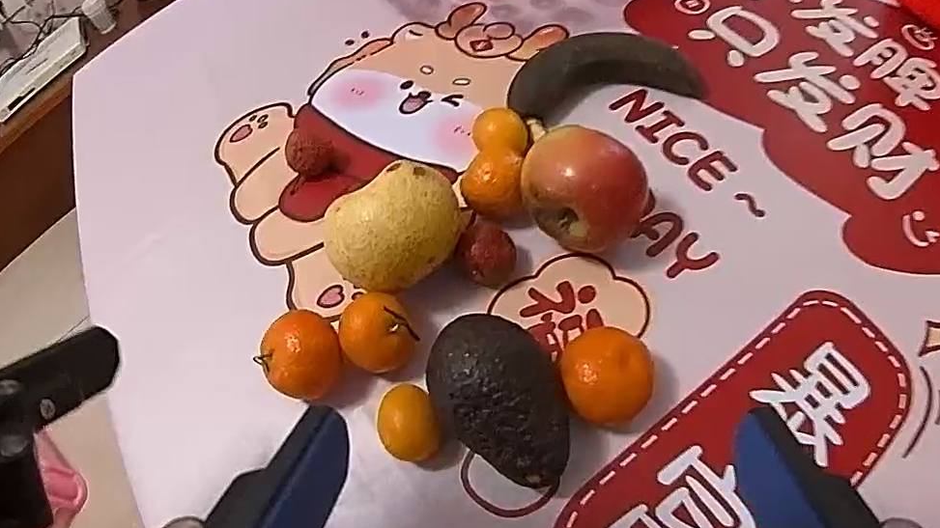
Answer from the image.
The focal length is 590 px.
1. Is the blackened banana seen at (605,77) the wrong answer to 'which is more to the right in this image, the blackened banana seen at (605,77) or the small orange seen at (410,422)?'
no
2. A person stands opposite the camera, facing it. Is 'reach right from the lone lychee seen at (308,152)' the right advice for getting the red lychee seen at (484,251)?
no
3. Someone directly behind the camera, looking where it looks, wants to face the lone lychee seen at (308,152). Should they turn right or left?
left
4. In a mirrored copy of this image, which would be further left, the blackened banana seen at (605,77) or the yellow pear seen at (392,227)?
the blackened banana
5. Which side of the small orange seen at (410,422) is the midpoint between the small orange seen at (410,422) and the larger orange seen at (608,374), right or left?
right
